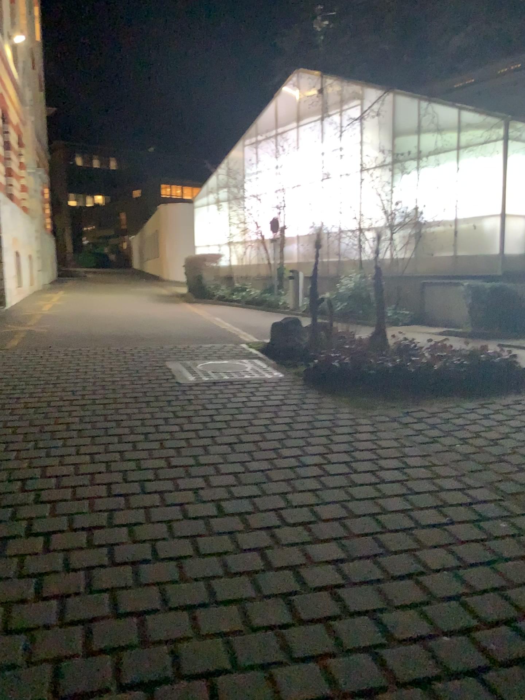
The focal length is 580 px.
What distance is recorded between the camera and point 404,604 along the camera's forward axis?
237 cm

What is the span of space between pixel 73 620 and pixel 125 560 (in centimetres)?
45

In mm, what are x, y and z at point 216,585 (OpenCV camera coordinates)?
(-193, 1036, 2471)

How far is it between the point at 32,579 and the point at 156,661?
0.79 m

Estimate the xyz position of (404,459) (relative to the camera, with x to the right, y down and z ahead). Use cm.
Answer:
(99, 81, 402)

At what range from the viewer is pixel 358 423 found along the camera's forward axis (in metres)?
4.86

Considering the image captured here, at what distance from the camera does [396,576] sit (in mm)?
2564

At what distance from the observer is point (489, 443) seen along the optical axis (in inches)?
170

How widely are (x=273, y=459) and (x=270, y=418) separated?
3.20ft

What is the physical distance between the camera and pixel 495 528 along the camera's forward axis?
9.91 feet

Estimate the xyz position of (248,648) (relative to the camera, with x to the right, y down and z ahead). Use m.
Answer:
(-0.05, 1.10, 2.08)

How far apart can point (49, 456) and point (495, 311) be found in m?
3.55

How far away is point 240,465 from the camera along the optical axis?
389 centimetres

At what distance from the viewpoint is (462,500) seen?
3.35 meters

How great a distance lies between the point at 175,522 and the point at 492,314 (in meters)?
3.08

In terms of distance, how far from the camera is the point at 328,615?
2293 mm

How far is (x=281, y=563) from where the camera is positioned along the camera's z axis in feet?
8.75
